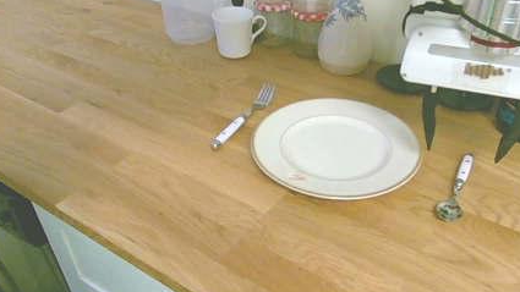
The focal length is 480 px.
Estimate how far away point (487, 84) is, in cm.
55.7
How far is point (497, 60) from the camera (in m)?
0.54
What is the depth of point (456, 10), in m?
0.54
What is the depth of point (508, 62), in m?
0.54
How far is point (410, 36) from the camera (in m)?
0.56
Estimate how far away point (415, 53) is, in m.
0.57
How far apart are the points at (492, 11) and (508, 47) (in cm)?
4.9
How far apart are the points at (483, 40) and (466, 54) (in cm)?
3.0
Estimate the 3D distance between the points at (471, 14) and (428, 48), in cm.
6.5
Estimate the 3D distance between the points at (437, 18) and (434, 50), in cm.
3.6
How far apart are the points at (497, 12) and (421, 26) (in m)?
0.09
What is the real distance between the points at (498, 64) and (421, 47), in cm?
8.7
